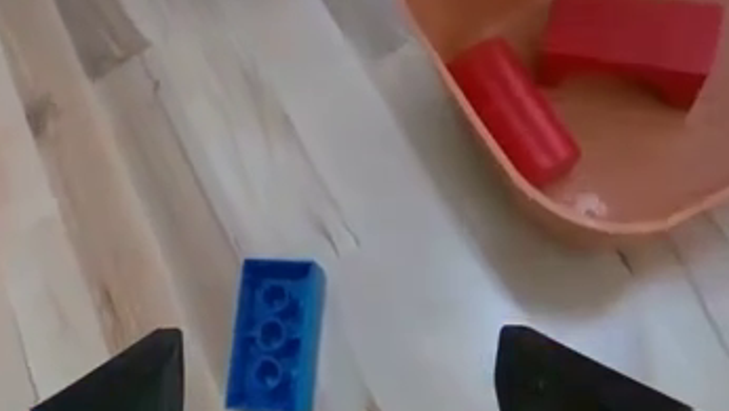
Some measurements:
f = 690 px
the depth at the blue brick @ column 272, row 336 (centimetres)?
28.6

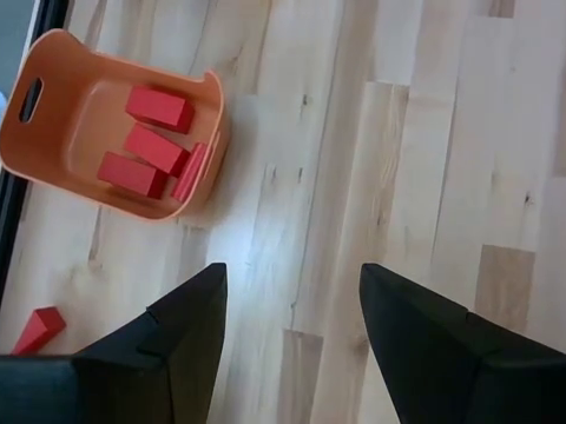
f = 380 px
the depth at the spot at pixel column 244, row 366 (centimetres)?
37.7

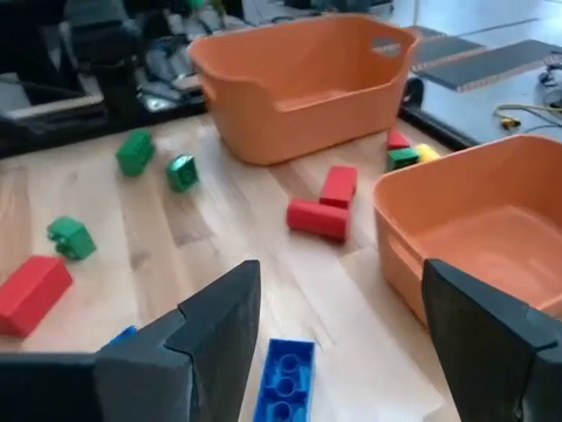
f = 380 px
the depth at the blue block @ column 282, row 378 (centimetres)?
24.4

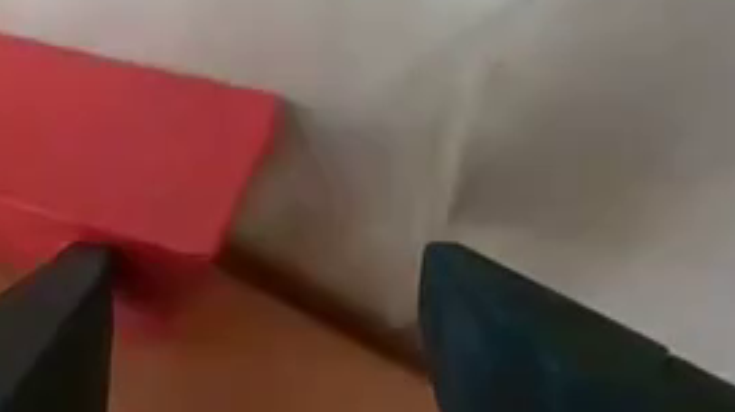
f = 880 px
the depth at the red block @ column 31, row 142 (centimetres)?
10.4

